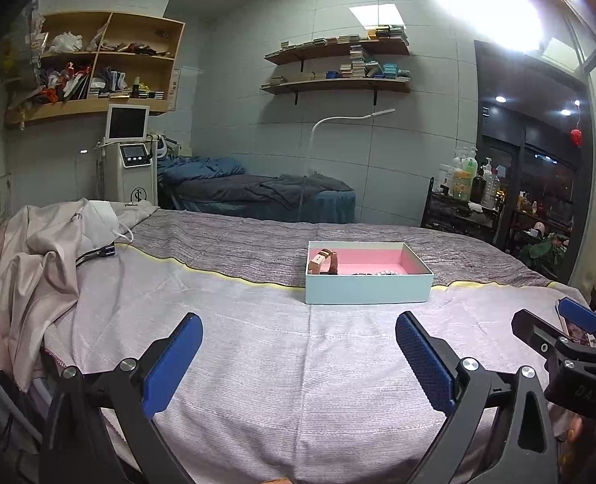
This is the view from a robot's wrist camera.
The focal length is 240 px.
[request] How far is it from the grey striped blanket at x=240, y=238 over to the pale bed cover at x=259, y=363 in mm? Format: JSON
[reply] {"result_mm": 404}
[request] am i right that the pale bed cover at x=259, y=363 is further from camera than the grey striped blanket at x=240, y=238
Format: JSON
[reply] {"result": false}
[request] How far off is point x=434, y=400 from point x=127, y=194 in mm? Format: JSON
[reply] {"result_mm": 1718}
